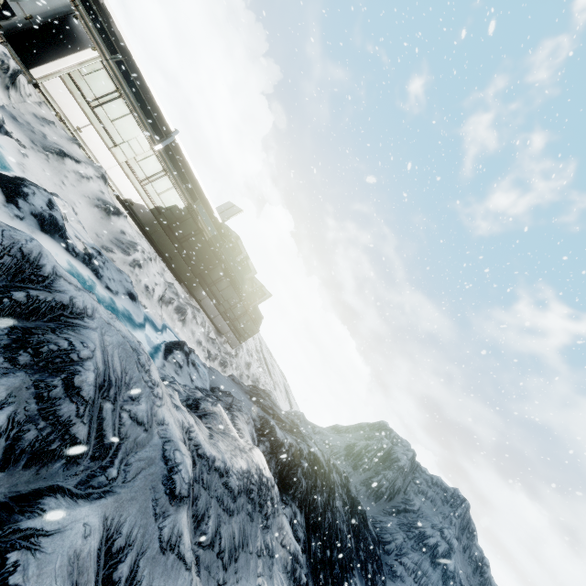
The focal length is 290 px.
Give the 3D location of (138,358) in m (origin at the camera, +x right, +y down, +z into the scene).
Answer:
(-1.70, 0.72, 3.22)

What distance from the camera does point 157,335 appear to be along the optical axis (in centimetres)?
1142

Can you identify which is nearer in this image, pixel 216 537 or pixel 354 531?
pixel 216 537

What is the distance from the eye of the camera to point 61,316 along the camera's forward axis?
255 cm

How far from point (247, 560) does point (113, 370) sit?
3.37 m

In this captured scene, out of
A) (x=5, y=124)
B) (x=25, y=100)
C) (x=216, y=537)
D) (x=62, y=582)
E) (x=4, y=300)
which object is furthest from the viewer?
(x=25, y=100)

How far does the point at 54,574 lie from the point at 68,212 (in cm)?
1020

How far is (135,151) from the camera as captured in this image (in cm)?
1434

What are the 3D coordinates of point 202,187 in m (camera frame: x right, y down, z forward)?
(-6.01, -7.05, 19.53)

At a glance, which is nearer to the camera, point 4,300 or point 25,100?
point 4,300

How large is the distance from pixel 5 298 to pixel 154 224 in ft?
50.9

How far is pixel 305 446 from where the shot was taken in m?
12.5

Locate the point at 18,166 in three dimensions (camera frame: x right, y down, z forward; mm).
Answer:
(-7360, -3403, 7863)

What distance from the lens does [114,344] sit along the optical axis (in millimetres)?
2990

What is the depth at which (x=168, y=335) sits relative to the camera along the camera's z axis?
13.5 m

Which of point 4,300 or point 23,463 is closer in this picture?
point 23,463

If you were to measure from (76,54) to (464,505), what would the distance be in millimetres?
43744

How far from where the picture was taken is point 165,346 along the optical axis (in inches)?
413

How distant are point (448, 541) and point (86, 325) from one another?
30448 mm

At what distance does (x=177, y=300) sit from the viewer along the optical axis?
14.5 metres

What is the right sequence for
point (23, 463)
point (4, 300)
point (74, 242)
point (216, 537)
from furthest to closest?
1. point (74, 242)
2. point (216, 537)
3. point (4, 300)
4. point (23, 463)

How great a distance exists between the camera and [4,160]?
7.50 meters

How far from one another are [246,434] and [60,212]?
24.9 ft
